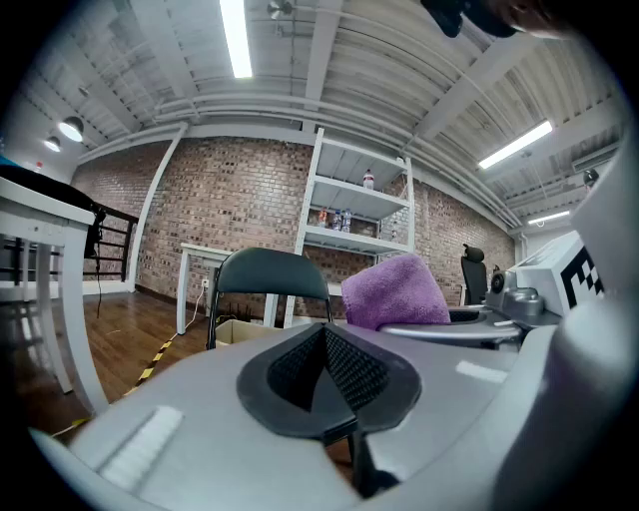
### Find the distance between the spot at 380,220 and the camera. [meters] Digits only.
1.81

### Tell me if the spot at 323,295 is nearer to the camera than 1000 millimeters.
yes

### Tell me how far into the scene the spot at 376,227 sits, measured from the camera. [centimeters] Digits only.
185

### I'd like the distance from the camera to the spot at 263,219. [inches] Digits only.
64

